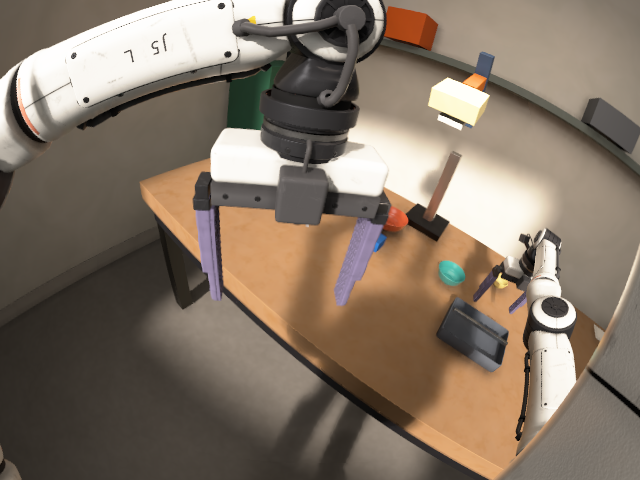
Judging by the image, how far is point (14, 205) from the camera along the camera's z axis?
3.005 feet

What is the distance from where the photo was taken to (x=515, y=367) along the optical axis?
0.69m

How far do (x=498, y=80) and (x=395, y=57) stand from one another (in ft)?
2.18

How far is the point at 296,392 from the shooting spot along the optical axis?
134.4 cm

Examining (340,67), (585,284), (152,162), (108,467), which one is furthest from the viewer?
(152,162)

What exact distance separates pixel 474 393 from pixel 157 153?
6.796 ft

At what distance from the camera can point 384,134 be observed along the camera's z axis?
5.617 feet

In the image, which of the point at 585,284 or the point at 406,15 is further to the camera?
the point at 585,284

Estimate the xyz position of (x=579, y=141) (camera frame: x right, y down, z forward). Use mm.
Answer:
(1346, -511, 975)

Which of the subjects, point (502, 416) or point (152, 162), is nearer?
point (502, 416)

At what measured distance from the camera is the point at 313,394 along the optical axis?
135.2cm

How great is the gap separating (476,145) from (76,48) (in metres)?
1.70

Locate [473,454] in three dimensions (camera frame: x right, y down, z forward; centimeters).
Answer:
(37.1, 51.8, 47.8)

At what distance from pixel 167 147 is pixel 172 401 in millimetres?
1564

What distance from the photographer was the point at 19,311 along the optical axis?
1.11 meters

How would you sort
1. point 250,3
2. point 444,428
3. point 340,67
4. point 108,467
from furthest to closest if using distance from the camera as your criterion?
point 108,467, point 444,428, point 340,67, point 250,3

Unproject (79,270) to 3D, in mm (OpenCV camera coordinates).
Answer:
(-1675, 212, 1477)

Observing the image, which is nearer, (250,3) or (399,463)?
(250,3)

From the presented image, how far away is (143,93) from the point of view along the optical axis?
13.2 centimetres

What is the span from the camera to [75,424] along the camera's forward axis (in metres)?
0.84

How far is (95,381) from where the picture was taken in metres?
1.06

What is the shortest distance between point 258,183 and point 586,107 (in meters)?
1.65

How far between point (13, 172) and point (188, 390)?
1.43 meters
